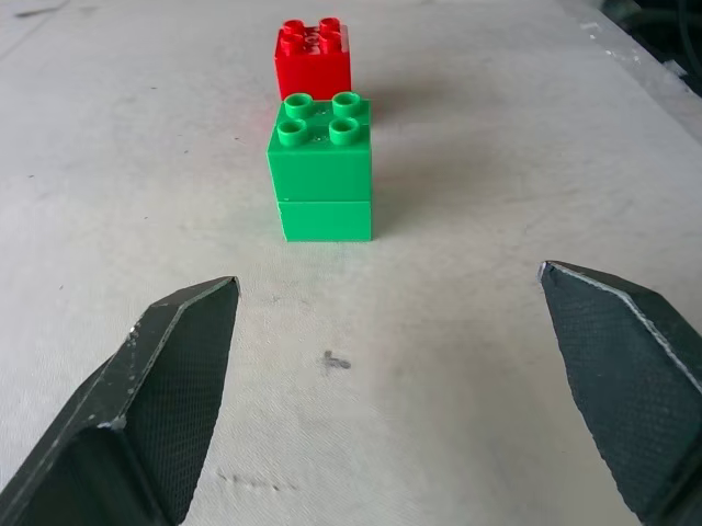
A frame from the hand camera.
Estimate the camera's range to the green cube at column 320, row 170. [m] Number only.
0.133
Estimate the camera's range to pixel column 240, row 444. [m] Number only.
0.110
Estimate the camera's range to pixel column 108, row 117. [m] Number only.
0.222
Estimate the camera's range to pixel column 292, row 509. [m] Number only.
0.100
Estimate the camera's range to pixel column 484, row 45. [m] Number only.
0.253
